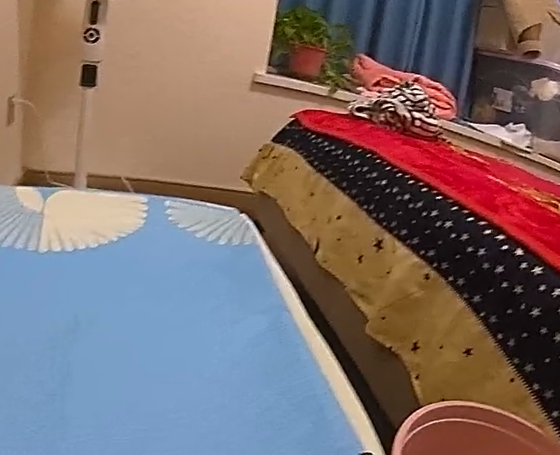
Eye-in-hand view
i need the depth for the surface at (x=548, y=166)
Report lengths in cm. 229.9
For the surface at (x=341, y=387) and the surface at (x=223, y=271), which is farther from the camera? surface at (x=223, y=271)
Less than 200 centimetres between the lens and the surface at (x=13, y=135)? Write 1 for yes and 0 for no. 1
